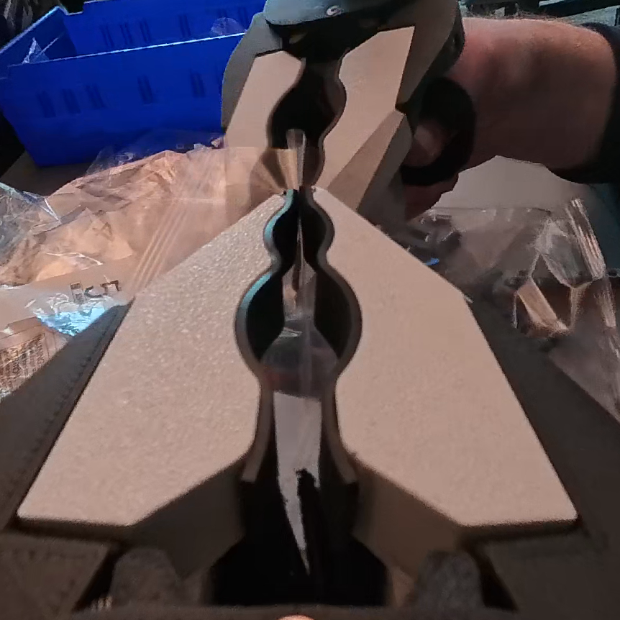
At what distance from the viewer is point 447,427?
0.076 metres

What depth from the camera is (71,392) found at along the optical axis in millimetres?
80

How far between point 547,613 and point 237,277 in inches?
2.56

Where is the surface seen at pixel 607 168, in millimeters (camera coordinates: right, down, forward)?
(168, -82, 324)

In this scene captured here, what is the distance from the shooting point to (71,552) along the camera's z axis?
0.208 ft

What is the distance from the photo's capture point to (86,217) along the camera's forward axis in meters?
0.380

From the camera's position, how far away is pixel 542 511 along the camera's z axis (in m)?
0.068

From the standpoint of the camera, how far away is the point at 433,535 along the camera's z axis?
67mm

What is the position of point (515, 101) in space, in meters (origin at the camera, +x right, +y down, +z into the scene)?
(0.101, -0.104, 0.277)

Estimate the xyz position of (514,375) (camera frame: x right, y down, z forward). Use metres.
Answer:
(0.029, 0.009, 0.083)

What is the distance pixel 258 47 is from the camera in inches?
8.94

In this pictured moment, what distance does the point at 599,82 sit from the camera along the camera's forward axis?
29.1 cm

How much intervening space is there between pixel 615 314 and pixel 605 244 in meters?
0.067

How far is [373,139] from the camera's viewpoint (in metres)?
0.178
